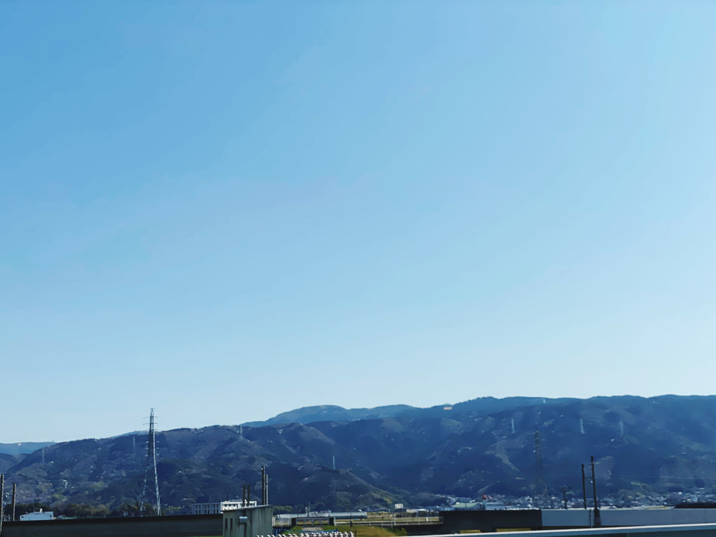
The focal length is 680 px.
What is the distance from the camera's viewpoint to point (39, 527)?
60.9 m

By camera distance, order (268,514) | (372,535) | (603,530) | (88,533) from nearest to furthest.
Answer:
1. (603,530)
2. (268,514)
3. (88,533)
4. (372,535)

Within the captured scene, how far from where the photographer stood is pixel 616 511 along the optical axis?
71625 mm

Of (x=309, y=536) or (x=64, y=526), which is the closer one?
(x=309, y=536)

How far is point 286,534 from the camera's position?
170 feet

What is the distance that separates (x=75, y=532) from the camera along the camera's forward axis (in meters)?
60.8

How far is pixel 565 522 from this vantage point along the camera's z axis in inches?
2891

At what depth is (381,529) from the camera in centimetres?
7956

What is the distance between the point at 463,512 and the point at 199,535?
104ft

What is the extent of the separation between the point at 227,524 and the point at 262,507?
2.13m

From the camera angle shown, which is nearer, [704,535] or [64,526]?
[704,535]

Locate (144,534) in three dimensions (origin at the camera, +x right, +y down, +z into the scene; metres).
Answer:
(-19.38, 24.16, 62.09)

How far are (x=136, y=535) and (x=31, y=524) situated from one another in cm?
913

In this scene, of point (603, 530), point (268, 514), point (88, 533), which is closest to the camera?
point (603, 530)

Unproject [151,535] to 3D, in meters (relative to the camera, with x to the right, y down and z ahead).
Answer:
(-18.76, 24.26, 62.22)

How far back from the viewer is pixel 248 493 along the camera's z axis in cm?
6331

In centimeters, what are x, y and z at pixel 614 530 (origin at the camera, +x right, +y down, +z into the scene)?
(809, 827, 2158)

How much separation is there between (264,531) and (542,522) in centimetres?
5143

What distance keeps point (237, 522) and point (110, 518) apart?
1604 inches

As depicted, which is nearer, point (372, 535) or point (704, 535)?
point (704, 535)

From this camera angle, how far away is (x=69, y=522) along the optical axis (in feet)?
201

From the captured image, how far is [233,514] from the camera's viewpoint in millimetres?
28781

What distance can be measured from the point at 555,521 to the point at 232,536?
5496 centimetres
